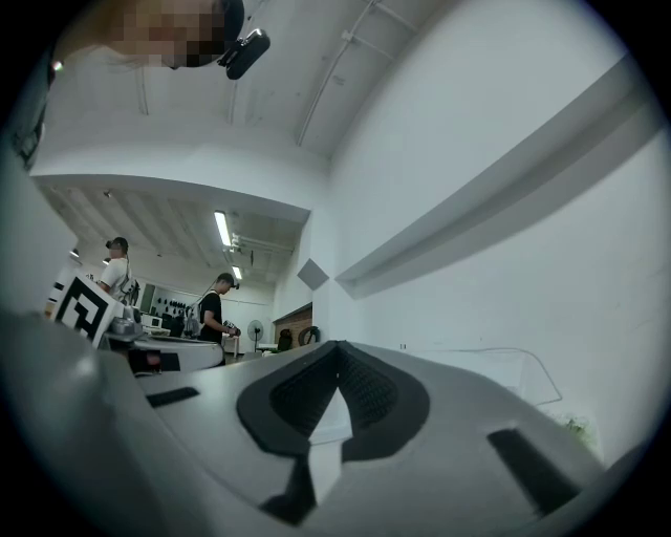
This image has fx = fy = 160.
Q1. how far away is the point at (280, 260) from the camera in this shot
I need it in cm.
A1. 451.0

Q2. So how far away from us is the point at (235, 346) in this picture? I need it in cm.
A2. 473.5

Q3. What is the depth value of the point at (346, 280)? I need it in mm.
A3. 1145

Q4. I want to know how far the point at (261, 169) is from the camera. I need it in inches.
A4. 51.1

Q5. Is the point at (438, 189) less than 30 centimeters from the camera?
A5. no

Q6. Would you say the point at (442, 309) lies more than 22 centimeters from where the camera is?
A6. yes

